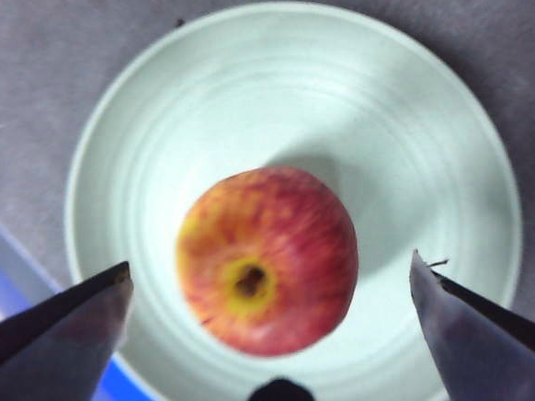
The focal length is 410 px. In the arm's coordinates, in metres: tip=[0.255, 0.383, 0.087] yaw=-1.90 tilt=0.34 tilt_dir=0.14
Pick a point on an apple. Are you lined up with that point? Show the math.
Apple: at (265, 272)
Going straight down, the gripper lands at: (274, 273)
Offset right in the picture: about -0.003 m
Offset up in the picture: about 0.000 m
Picture right, in the arm's axes = (cos(yaw), sin(yaw)) = (cos(-1.90), sin(-1.90)) = (-0.323, -0.946)
Picture up, in the arm's axes = (-sin(yaw), cos(yaw)) = (0.946, -0.323)
Move = offset right * picture right + offset up * picture up = -0.003 * (-0.323, -0.946) + 0.000 * (0.946, -0.323) = (0.001, 0.003) m
Target = tip + move = (0.255, 0.383) + (0.001, 0.003) = (0.256, 0.386) m
Length of the move = sqrt(0.001^2 + 0.003^2) = 0.003 m
Lined up (within 0.02 m)? 0.003 < 0.02, so yes
